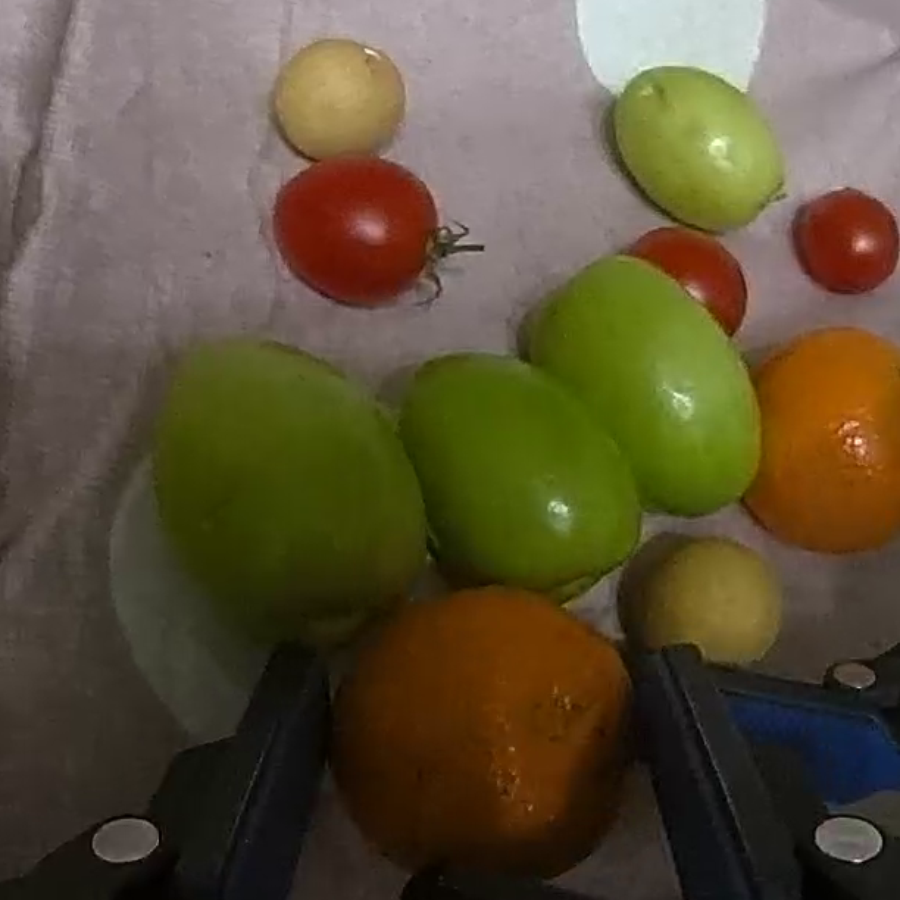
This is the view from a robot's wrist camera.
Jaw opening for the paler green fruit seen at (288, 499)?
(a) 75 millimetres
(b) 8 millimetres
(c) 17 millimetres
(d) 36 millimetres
d

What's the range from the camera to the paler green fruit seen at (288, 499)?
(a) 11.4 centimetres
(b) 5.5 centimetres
a

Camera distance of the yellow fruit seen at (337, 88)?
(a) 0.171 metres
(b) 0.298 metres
a

